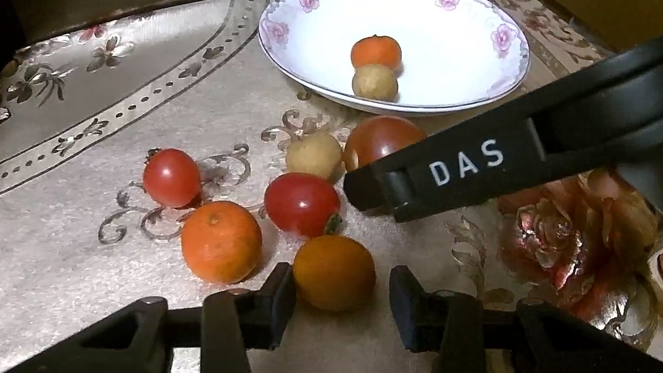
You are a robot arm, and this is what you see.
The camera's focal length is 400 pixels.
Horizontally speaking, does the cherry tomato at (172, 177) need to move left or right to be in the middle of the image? Right.
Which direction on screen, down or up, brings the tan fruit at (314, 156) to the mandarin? Down.
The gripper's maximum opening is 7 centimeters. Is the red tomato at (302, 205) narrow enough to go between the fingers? Yes.
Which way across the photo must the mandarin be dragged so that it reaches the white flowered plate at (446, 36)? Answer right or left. Right.
